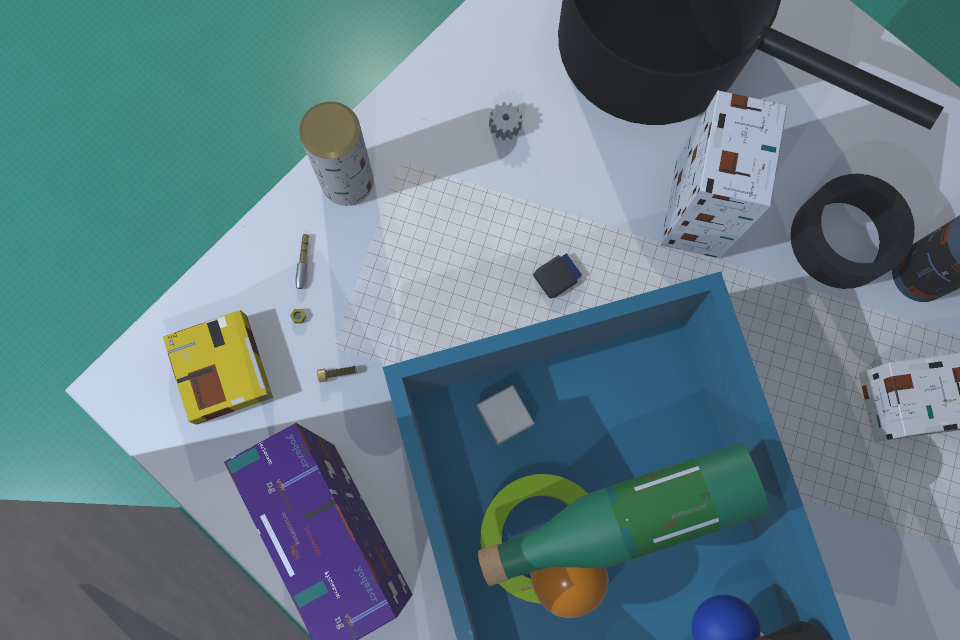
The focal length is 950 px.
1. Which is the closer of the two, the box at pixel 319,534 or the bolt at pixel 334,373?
box
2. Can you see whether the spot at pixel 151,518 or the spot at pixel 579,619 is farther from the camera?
spot at pixel 151,518
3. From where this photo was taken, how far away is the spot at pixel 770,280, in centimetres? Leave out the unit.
94
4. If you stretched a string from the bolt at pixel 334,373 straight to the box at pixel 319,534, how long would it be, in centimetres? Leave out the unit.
25
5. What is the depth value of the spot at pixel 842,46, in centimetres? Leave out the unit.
99
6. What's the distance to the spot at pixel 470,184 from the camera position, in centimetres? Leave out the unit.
96
